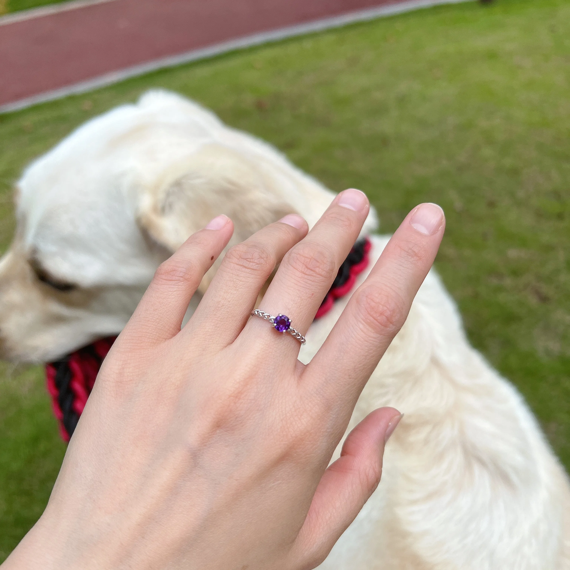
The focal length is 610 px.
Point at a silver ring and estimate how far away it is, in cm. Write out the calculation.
Pixel: (280, 324)
Endpoints: (255, 309), (306, 339)
Apparent size = sqrt((306 - 255)^2 + (339 - 309)^2) = 59 px
Physical size ≈ 1.9 cm
Distance from the camera = focal length * physical size / apparent size = 610 * 1.9 / 59 = 19.6 cm
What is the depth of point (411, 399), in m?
0.25
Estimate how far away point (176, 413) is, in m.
0.19
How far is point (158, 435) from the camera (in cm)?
19.1
